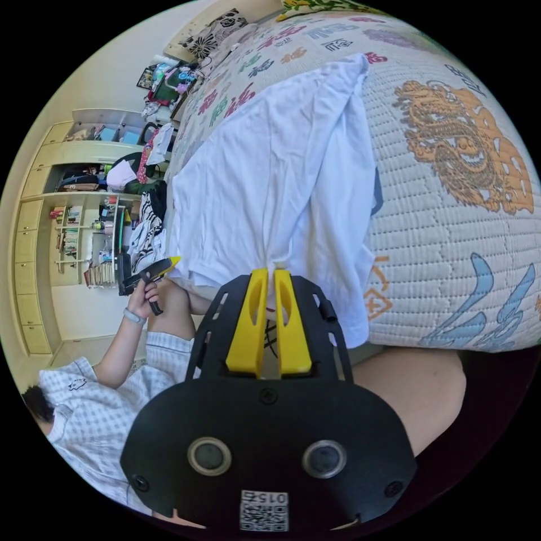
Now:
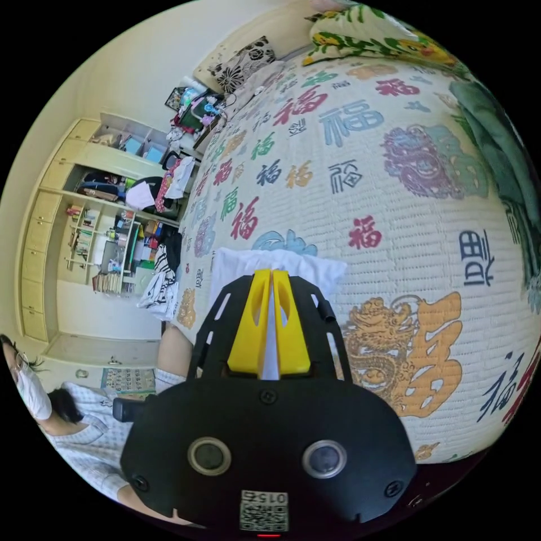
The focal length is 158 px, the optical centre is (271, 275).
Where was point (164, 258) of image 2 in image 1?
[148, 206]
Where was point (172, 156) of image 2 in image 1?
[149, 128]
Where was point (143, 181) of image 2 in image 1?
[123, 159]
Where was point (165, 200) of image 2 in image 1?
[147, 168]
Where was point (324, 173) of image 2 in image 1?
[318, 48]
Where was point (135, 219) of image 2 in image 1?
[119, 203]
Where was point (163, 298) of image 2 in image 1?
[149, 246]
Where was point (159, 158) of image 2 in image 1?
[136, 140]
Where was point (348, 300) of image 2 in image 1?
[385, 87]
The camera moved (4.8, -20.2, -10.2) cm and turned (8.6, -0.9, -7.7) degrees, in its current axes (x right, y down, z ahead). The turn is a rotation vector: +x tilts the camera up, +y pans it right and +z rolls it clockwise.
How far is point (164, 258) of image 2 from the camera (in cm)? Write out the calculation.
In image 1: (148, 206)
Lens distortion: too large to triangulate
Depth by eye ≈ 67.5 cm
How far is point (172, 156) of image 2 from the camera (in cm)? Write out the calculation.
In image 1: (149, 128)
Lens distortion: too large to triangulate
Depth by eye ≈ 116.0 cm
